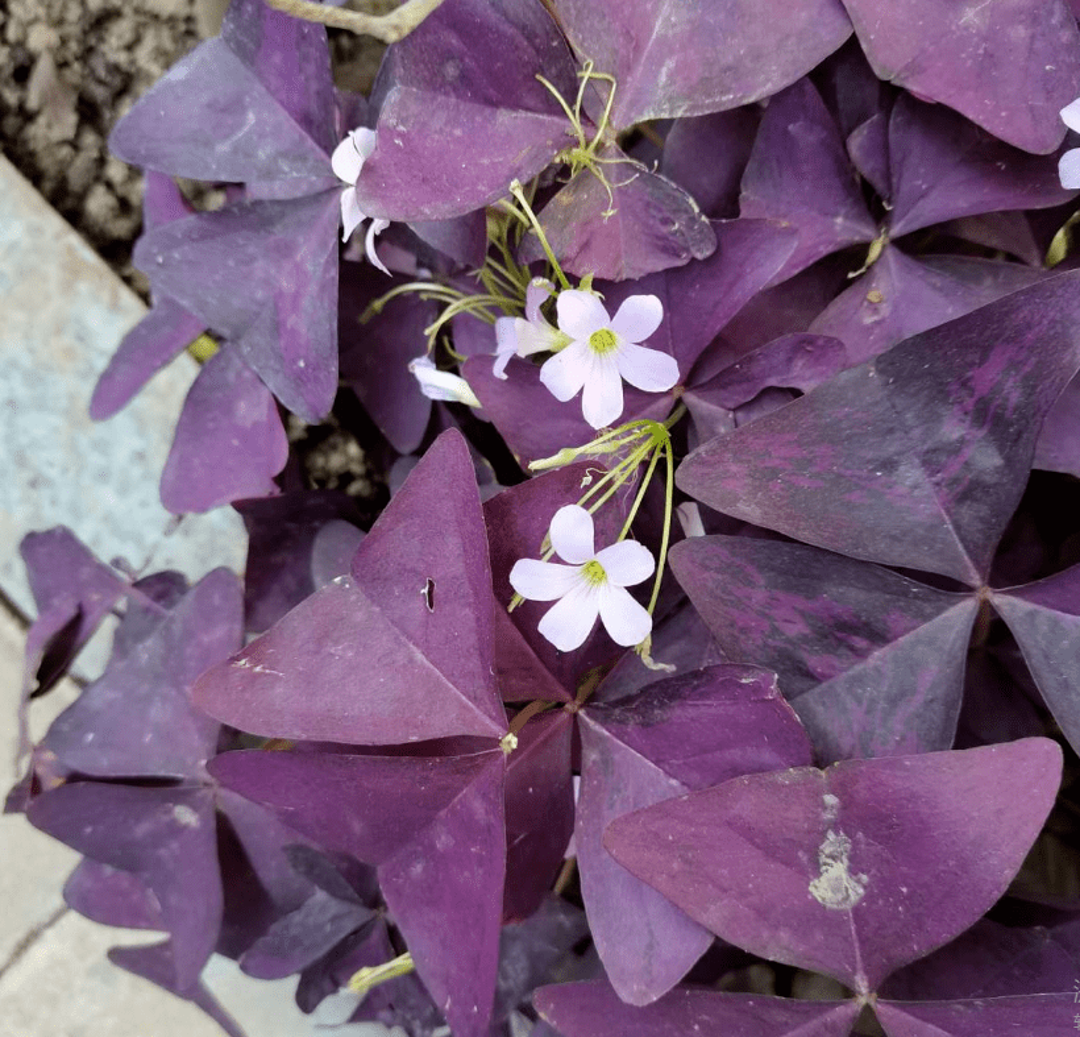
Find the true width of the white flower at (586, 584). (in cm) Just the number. 2
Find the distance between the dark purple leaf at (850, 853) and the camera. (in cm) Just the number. 21
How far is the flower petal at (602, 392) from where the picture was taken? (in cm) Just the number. 21
